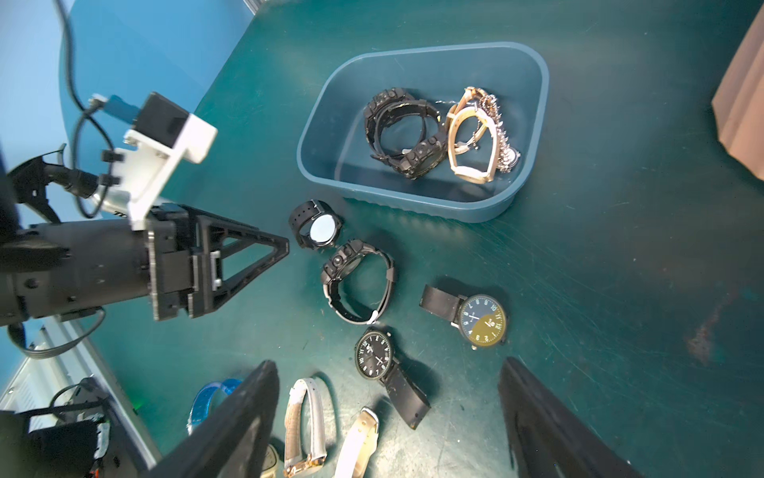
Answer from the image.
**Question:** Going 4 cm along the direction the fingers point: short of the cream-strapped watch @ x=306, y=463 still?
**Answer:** Yep.

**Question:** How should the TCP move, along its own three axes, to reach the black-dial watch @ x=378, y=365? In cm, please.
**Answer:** left 0.4, down 13.0, forward 10.8

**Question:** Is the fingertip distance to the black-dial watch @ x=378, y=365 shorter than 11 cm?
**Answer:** Nope.

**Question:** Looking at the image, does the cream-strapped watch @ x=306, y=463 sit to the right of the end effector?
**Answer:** Nope.

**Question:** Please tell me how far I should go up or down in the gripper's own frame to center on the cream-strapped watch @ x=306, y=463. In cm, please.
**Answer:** down 18.2

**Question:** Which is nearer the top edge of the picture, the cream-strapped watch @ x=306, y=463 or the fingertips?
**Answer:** The fingertips.

